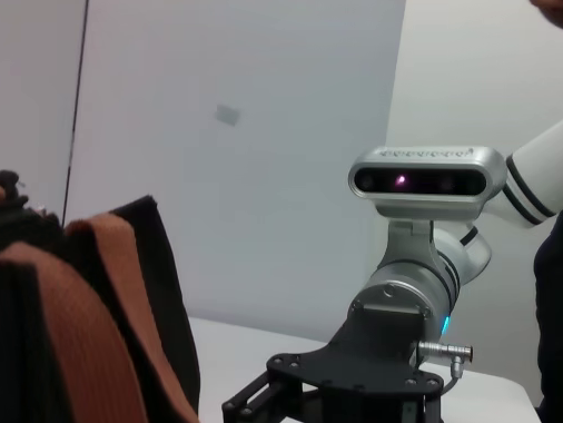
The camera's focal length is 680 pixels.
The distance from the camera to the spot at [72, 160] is 34.3 in.
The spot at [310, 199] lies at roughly 31.9 in from the camera.
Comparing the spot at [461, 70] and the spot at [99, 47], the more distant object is the spot at [461, 70].
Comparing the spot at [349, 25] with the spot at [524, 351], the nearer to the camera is the spot at [349, 25].
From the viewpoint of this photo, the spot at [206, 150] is 32.9 in away.
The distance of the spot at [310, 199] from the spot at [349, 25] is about 8.2 in.
